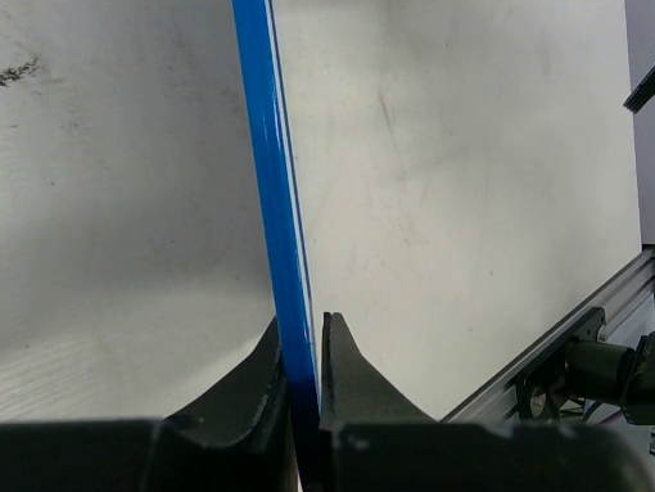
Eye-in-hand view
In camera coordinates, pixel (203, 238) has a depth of 27 centimetres.
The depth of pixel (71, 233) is 23 centimetres.
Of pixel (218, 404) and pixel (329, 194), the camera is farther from pixel (329, 194).
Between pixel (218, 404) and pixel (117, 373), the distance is 18 centimetres.
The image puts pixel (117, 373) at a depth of 24 centimetres.
